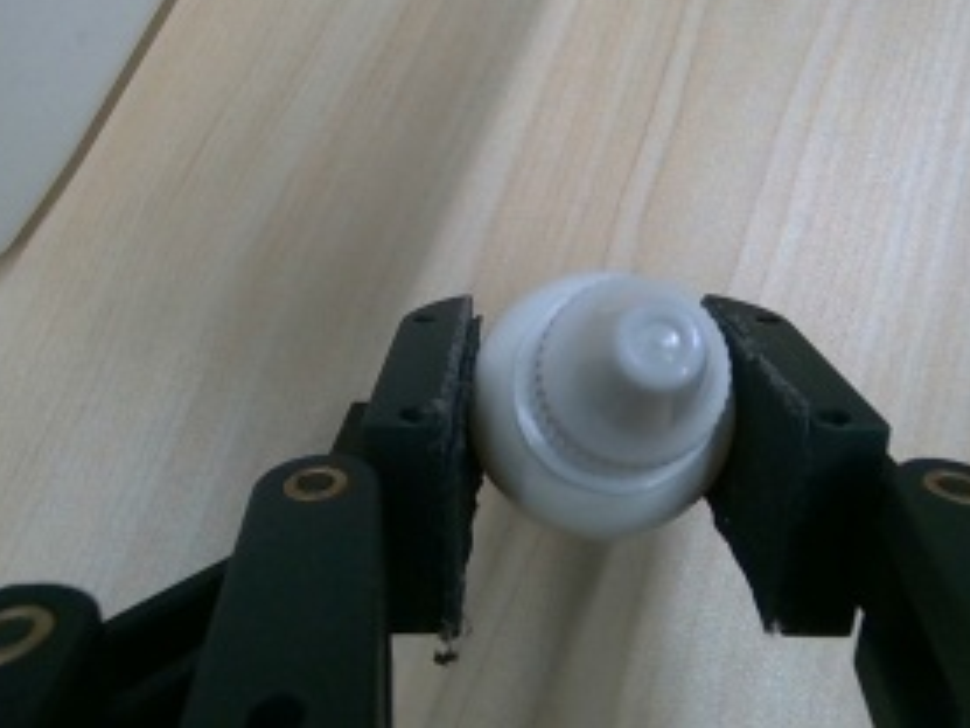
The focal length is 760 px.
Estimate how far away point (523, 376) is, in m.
0.086
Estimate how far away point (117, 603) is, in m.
0.129
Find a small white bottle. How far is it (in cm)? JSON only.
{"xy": [600, 365], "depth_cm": 7.6}
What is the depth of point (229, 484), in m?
0.133
